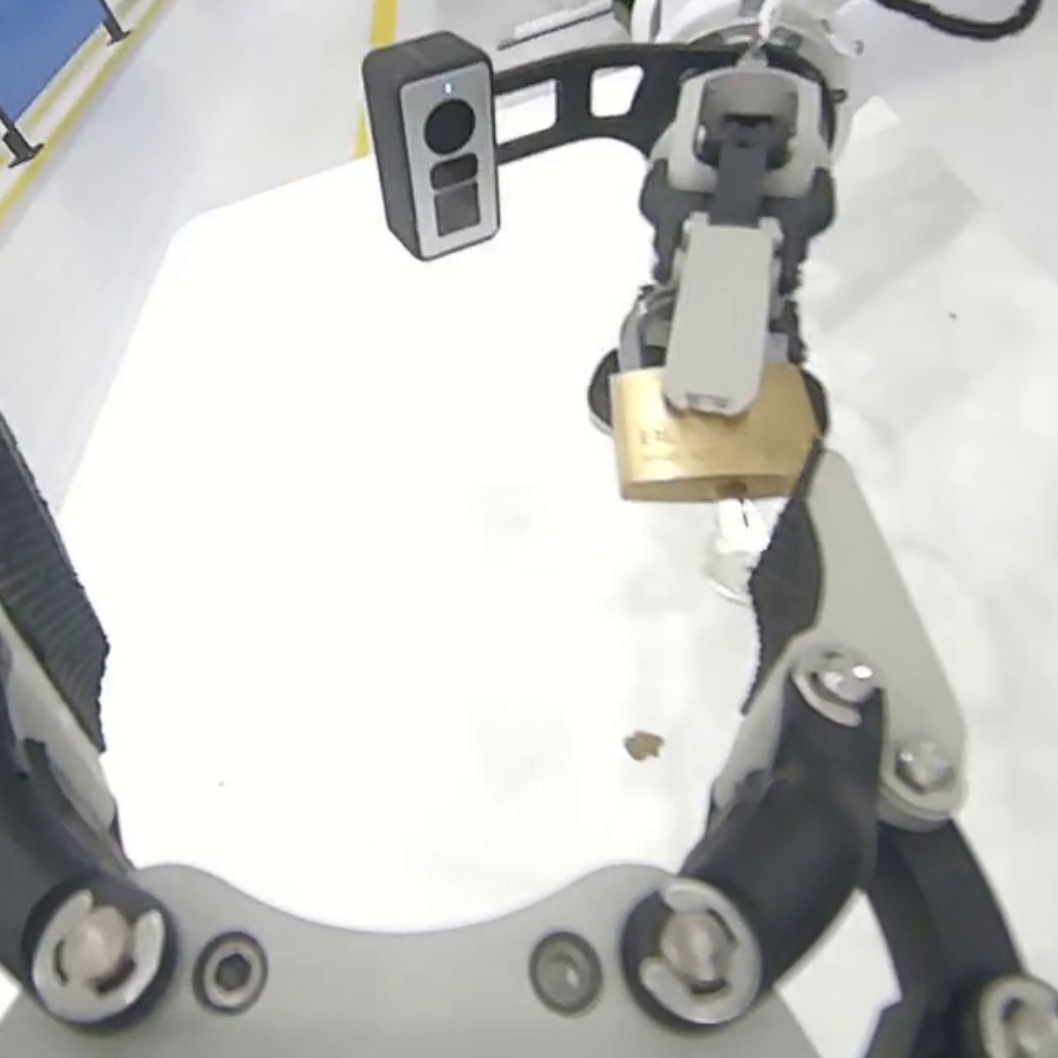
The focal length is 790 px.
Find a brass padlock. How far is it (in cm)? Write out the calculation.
Position in the image: (675, 456)
Opposite edges: (616, 438), (817, 428)
Apparent size = sqrt((817 - 616)^2 + (438 - 428)^2) = 201 px
True size ≈ 4.5 cm
Depth = focal length * true size / apparent size = 790 * 4.5 / 201 = 17.7 cm
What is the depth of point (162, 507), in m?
0.496
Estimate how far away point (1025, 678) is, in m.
0.270
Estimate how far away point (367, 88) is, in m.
0.247
